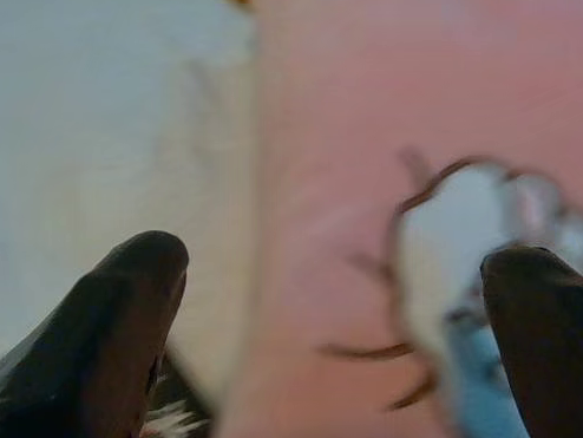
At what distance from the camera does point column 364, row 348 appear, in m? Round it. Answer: 0.16 m.
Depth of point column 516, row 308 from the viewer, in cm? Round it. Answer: 9 cm.
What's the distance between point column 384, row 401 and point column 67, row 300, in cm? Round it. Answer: 11 cm.
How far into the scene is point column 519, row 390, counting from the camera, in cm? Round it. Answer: 9 cm.
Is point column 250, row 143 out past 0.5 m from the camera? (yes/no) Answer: No.
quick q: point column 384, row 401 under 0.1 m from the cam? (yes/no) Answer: No.
